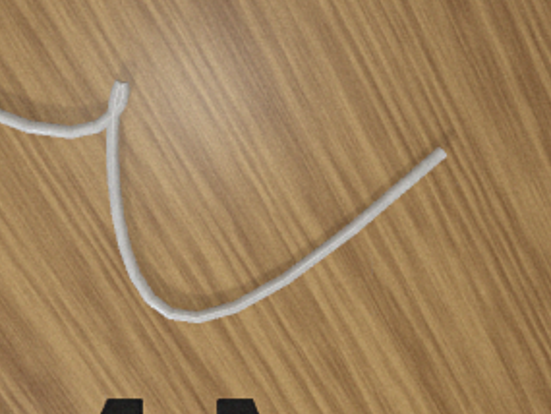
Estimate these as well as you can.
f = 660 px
Can you tell how far the spot at pixel (308, 70) is from the camera?
(A) 32 cm
(B) 47 cm
(A) 32 cm

Please report the distance between the lens and the spot at pixel (244, 211).
(A) 16 cm
(B) 70 cm
(C) 33 cm
(C) 33 cm

I need the actual distance from the spot at pixel (244, 211) to the spot at pixel (505, 411), not the on-screen one.
(A) 19 cm
(B) 12 cm
(C) 5 cm
(D) 8 cm
(A) 19 cm

Can you tell how far the spot at pixel (391, 327) is from the camera?
(A) 12 cm
(B) 36 cm
(C) 7 cm
(D) 21 cm
(B) 36 cm

Checking: how far is the spot at pixel (472, 275) from my camera right now?
(A) 36 cm
(B) 76 cm
(A) 36 cm

how far away is the spot at pixel (142, 215) from the camera in this shot
(A) 33 cm
(B) 17 cm
(A) 33 cm

is the spot at pixel (505, 411) further away than 57 cm from cam
(A) Yes
(B) No
(B) No

